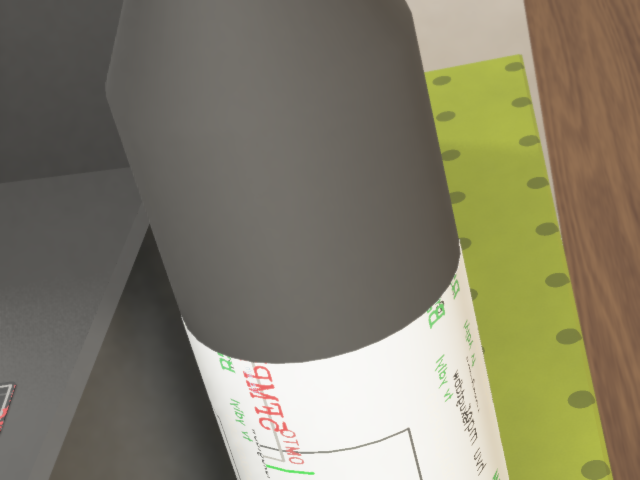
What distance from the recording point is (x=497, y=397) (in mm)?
629

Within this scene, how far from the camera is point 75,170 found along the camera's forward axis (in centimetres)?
86.7

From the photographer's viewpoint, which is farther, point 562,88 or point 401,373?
point 562,88

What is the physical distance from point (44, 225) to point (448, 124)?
23.0 cm

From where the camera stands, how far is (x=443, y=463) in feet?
1.495

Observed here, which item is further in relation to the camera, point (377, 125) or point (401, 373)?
point (401, 373)

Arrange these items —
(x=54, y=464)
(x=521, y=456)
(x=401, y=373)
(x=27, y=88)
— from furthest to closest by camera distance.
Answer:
(x=27, y=88) > (x=521, y=456) > (x=401, y=373) > (x=54, y=464)

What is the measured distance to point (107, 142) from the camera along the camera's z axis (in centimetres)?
85.2

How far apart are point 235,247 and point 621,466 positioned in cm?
127.3

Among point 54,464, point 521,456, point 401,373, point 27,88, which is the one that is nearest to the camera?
point 54,464

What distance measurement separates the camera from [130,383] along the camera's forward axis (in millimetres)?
444

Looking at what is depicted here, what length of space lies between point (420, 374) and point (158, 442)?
86mm

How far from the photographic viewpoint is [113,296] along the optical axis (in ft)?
1.459

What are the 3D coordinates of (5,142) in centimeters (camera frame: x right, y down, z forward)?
(-18.1, -5.6, 86.2)

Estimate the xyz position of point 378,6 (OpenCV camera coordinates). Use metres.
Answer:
(0.015, -0.062, 0.396)

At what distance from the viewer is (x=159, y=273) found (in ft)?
1.571

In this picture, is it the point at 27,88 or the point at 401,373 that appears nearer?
the point at 401,373

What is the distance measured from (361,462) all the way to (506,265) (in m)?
0.278

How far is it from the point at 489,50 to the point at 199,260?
663 millimetres

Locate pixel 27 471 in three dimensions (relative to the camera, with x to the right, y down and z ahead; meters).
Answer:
(-0.128, 0.101, 0.653)

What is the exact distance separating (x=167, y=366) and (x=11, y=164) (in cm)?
42.3

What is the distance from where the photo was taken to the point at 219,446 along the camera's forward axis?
0.520 meters

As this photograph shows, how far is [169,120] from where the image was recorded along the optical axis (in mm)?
387
